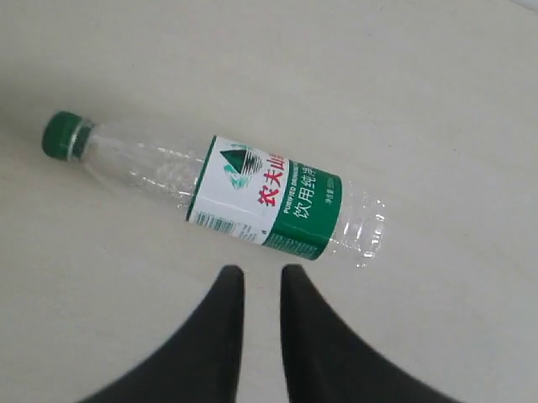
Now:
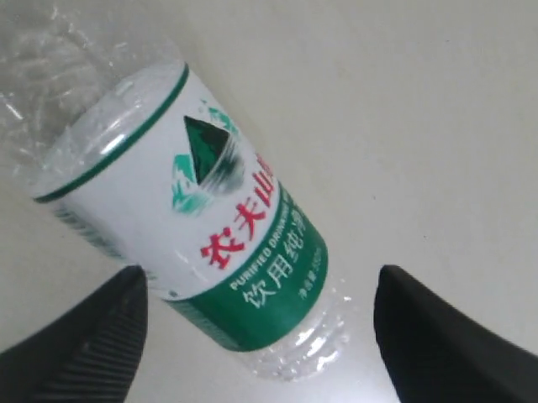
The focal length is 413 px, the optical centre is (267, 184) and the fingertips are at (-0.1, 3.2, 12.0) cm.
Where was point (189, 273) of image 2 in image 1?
[262, 216]
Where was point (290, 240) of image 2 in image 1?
[305, 179]
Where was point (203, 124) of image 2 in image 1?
[229, 151]
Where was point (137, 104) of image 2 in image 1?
[197, 159]
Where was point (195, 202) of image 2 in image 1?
[242, 181]
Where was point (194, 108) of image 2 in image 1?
[223, 147]
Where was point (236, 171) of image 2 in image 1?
[256, 162]
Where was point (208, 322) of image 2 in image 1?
[291, 240]
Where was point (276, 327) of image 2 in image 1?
[326, 225]
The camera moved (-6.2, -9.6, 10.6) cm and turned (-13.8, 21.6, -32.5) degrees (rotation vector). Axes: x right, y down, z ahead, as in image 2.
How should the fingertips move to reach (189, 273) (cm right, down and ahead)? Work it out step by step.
Match in image 1: (262, 216)
Lens distortion: small
Corrected for the turn = (262, 216) rotated by (13.8, -21.6, 32.5) degrees = (116, 63)
Parallax in y = 63 - 273 = -210 px
Pixels from centre = 63 - 184 = -121 px
Depth = (focal length · move down - pixels from centre · move ahead) / parallax = (413 · (-9.6) - (-121) · 10.6) / (-210) = (-3964.8 - (-1282.6)) / (-210) = -2682.2 / (-210) = 12.8 cm
Right of the camera = (x - centre x) · depth / focal length = (189 - 267) · 12.8 / 413 = -2.4 cm
Down from the camera = (y - centre y) · depth / focal length = (273 - 184) · 12.8 / 413 = 2.8 cm
From the fingertips = (right, down, depth) - fingertips = (-2.4, 2.8, 12.8) - (-0.1, 3.2, 12.0) = (-2.3, -0.4, 0.8) cm
Is that point where the fingertips would close? maybe
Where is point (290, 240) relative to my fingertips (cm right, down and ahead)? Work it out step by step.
Match in image 1: (305, 179)
Lens distortion: small
Corrected for the turn = (305, 179) rotated by (13.8, -21.6, 32.5) degrees = (179, 57)
Parallax in y = 57 - 240 = -183 px
Pixels from centre = 57 - 184 = -127 px
Depth = (focal length · move down - pixels from centre · move ahead) / parallax = (413 · (-9.6) - (-127) · 10.6) / (-183) = (-3964.8 - (-1346.2)) / (-183) = -2618.6 / (-183) = 14.3 cm
Right of the camera = (x - centre x) · depth / focal length = (290 - 267) · 14.3 / 413 = 0.8 cm
Down from the camera = (y - centre y) · depth / focal length = (240 - 184) · 14.3 / 413 = 1.9 cm
From the fingertips = (right, down, depth) - fingertips = (0.8, 1.9, 14.3) - (-0.1, 3.2, 12.0) = (0.9, -1.3, 2.3) cm
Is that point where the fingertips would close? no
